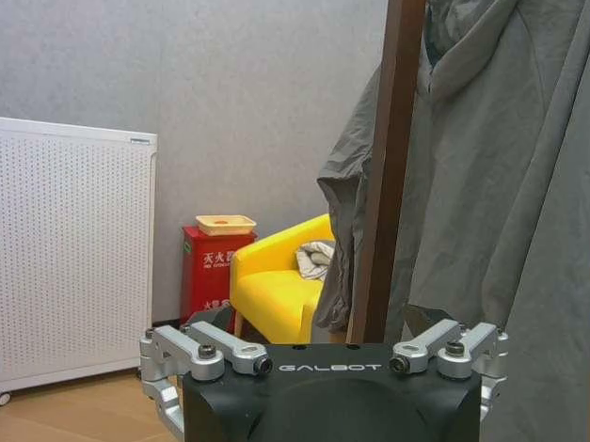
pixel (263, 172) depth from viewpoint (meters) = 2.17
pixel (300, 14) depth from viewpoint (meters) = 2.09
pixel (332, 87) depth from viewpoint (meters) = 2.29
pixel (35, 175) depth from viewpoint (meters) = 1.34
pixel (345, 96) depth from viewpoint (meters) = 2.35
pixel (58, 328) depth from viewpoint (meters) = 1.48
